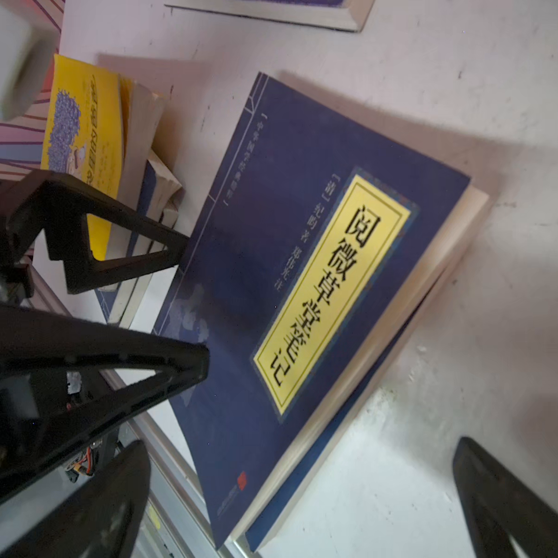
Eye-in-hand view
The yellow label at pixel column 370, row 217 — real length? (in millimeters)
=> 95
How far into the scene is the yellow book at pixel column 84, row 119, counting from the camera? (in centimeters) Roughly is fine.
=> 26
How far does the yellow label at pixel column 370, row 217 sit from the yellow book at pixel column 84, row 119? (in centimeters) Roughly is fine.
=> 27
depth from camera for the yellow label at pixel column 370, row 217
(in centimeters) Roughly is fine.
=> 12
